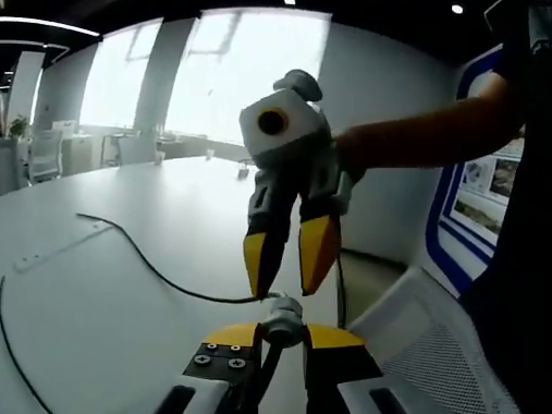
Which is the far one, the blue-framed notice board at 463,196 or the pale wall at 392,203?
The pale wall

Tell me the distance from the camera to pixel 188,190.
953 millimetres

Give me the range from the camera to pixel 148,291.
333 millimetres

which is deeper pixel 246,212 or pixel 192,375
Pixel 246,212

Pixel 170,88 is less than 1500 millimetres from camera, true?
No

Please tell me the depth of pixel 286,62 as seen from the camera.
2235 millimetres

Has pixel 181,314 got more than 180 millimetres of space between it and the camera?
Yes

